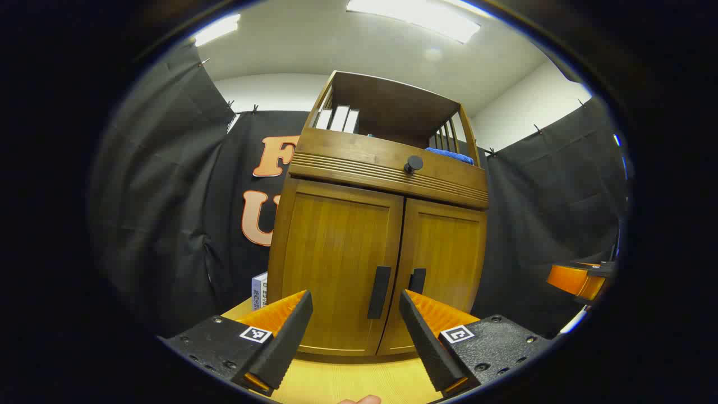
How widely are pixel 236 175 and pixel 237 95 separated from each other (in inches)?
67.57

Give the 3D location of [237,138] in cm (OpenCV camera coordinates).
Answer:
(-76.3, -47.4, 88.3)

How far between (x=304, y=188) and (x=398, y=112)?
669 millimetres

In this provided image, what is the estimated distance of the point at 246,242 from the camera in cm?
81.7

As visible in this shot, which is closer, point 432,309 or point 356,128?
point 432,309

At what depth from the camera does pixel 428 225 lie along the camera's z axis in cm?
40.4

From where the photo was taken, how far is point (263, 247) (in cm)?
83.0

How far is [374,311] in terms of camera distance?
0.305 m

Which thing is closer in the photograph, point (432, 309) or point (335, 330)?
point (432, 309)

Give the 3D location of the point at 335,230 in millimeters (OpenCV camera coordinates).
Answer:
(-47, 61, 366)

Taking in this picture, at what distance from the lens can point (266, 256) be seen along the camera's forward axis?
2.718 feet

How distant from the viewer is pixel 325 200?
0.374m

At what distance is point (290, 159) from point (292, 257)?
74.9 centimetres

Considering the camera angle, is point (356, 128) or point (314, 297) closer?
point (314, 297)

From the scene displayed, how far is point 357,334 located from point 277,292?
0.218 m

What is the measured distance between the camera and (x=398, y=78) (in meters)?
1.853

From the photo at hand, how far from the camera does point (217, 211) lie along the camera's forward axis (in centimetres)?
75.4

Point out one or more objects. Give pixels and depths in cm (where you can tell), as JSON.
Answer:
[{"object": "shoe cabinet", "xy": [381, 246], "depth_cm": 37.5}, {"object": "pale wooden table", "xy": [348, 381]}]
